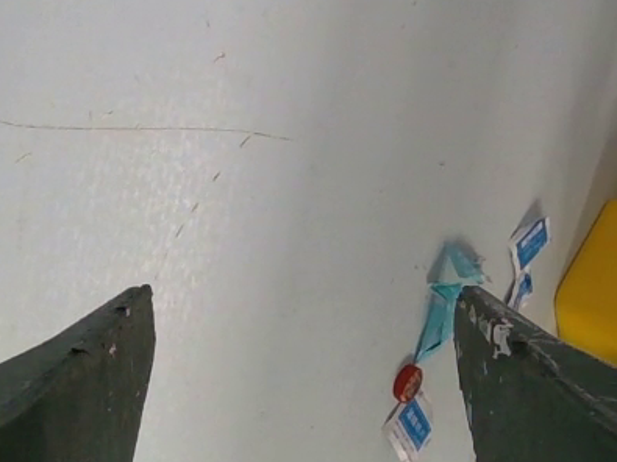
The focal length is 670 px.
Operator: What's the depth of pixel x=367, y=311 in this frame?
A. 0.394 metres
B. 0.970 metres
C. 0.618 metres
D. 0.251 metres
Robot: A
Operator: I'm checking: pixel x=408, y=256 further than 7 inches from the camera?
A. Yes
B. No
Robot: A
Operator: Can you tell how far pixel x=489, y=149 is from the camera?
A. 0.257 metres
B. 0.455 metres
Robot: B
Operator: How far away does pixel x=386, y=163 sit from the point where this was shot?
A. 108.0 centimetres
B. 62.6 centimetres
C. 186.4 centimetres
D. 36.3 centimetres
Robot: D
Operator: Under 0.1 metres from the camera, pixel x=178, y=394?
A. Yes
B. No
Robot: B
